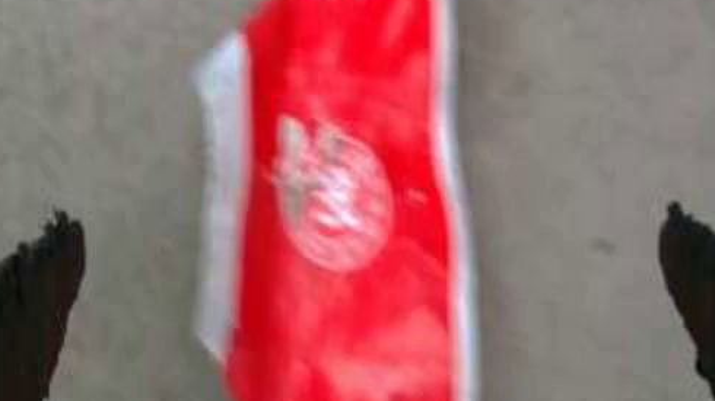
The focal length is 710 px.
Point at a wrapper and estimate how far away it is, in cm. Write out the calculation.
Pixel: (348, 216)
Edge pixels: (202, 225), (468, 215)
Size in pixels = sqrt((468 - 202)**2 + (225 - 215)**2) = 266 px
Physical size ~ 9.4 cm
Distance from the camera = focal length * physical size / size in pixels = 710 * 9.4 / 266 = 25.1 cm
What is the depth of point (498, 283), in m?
0.266
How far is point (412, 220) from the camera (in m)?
0.247
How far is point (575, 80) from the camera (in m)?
0.267
